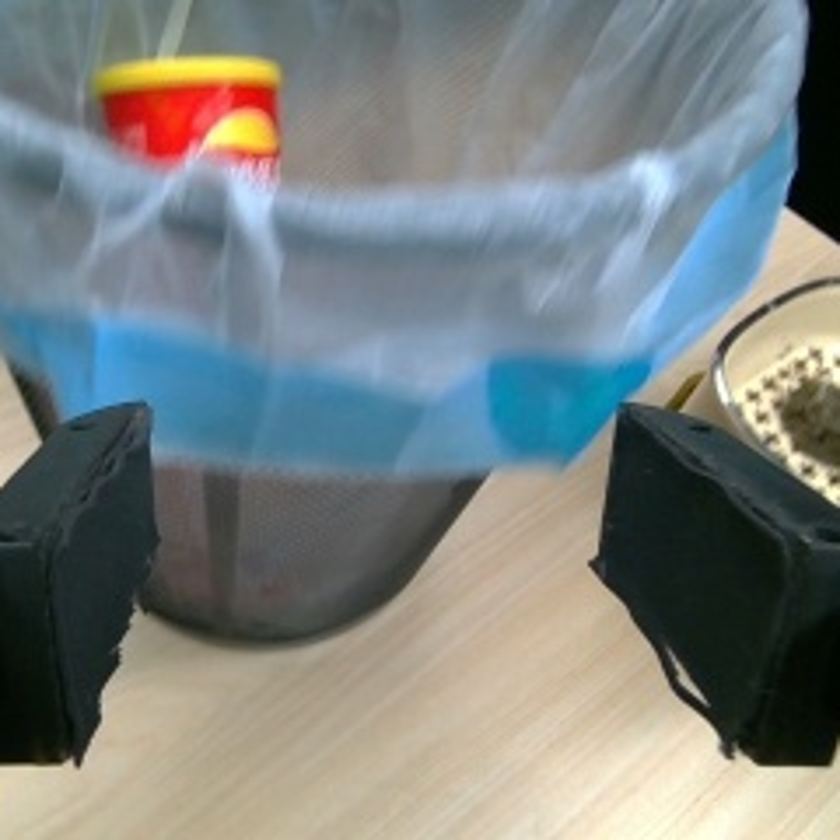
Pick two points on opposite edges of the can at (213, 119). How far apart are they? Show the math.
True span ≈ 6.0 cm
Opposite edges: (106, 119), (278, 119)
Span in the image = 278 − 106 = 172 px
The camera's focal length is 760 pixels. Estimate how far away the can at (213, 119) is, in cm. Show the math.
Distance = focal length × true span ÷ span in the image = 760 × 6.0 ÷ 172 = 26.5 cm
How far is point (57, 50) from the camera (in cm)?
27.1
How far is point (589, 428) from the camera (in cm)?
14.5
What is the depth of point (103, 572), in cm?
8.1
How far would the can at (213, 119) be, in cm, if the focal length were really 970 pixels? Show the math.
Distance = focal length × true span ÷ span in the image = 970 × 6.0 ÷ 172 = 33.8 cm
